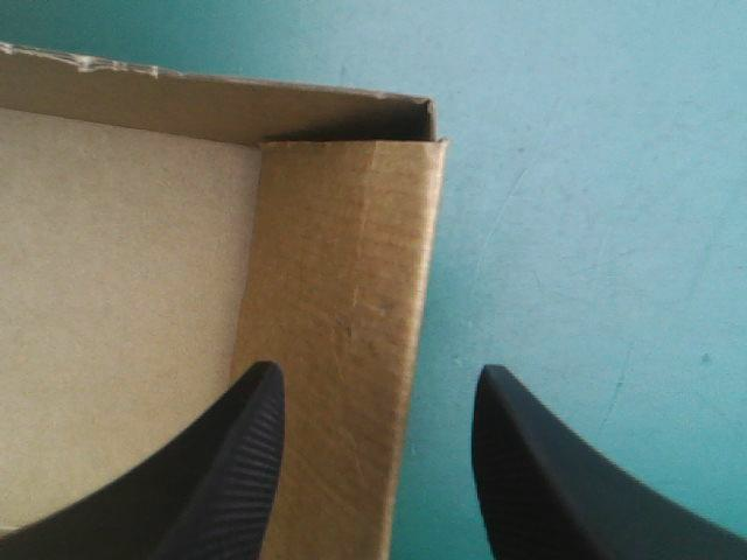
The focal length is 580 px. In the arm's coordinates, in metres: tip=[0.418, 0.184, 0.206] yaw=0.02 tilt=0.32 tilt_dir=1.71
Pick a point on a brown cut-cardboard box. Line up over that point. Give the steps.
Brown cut-cardboard box: pixel (203, 226)
Where the gripper would land: (379, 390)
Gap right in the image ~ -0.076 m
Gap up in the image ~ 0.037 m
Image right, in the arm's axes = (cos(yaw), sin(yaw)) = (cos(0.02), sin(0.02)) = (1.000, 0.020)
Image up, in the arm's axes = (-sin(yaw), cos(yaw)) = (-0.020, 1.000)
Move = gap right * image right + gap up * image up = -0.076 * (1.000, 0.020) + 0.037 * (-0.020, 1.000) = (-0.077, 0.035) m
Goal = tip + move = (0.418, 0.184) + (-0.077, 0.035) = (0.341, 0.219) m
Distance to move = sqrt((-0.077)**2 + 0.035**2) = 0.085 m
Lined up to begin with (within 0.02 m)? 0.085 >= 0.02, so no
